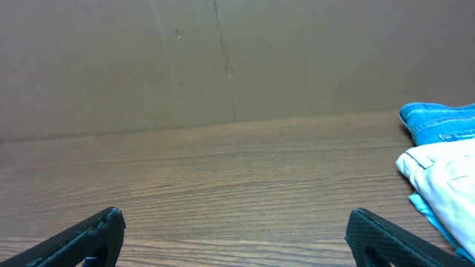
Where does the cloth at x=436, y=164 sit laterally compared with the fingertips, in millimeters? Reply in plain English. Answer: Relative to the jaws, the side-to-side position of the cloth at x=436, y=164 is 251 millimeters right.
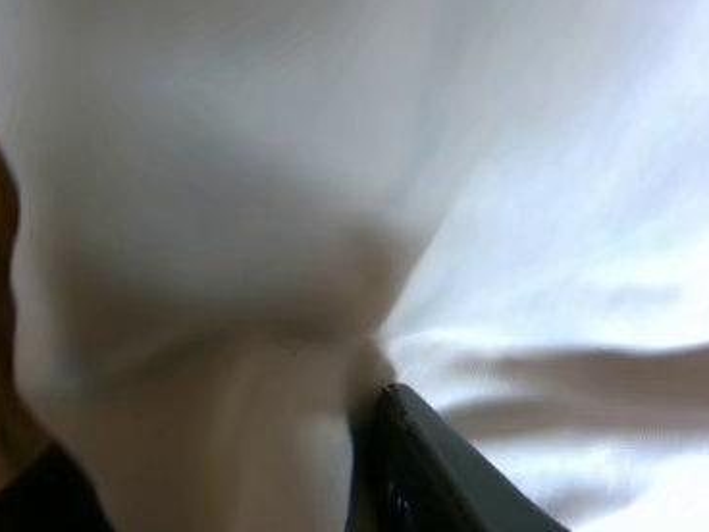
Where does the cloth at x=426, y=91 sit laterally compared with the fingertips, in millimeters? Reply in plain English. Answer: Relative to the jaws, the side-to-side position of the cloth at x=426, y=91 is 26 millimeters right.
